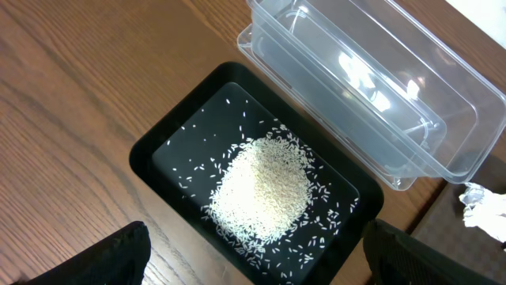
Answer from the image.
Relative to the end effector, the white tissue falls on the right.
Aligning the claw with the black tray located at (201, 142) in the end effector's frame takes 7 centimetres to the left and 8 centimetres down.
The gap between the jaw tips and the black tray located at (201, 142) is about 26 centimetres.
